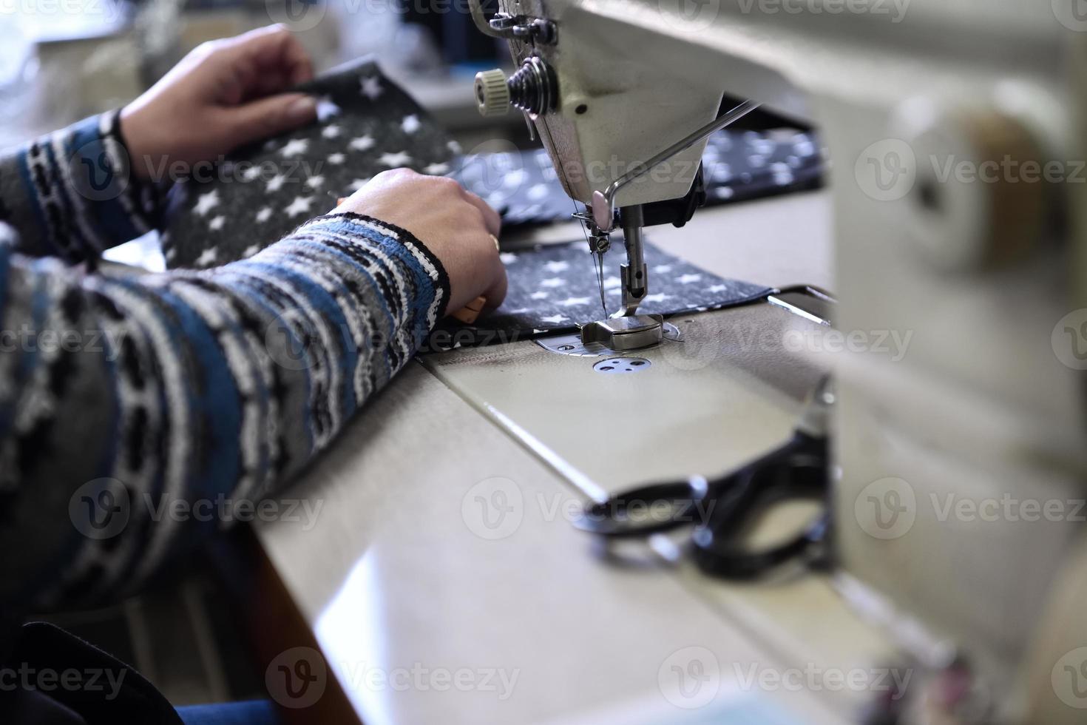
Q: What's the actual width across the presser foot near (625, 331)?
A: 20 millimetres.
Q: please estimate depth for the scissors near (735, 504)
A: 774 millimetres.
Q: What's the distance between the scissors near (735, 504) and the presser foot near (625, 331)?
A: 234 millimetres.
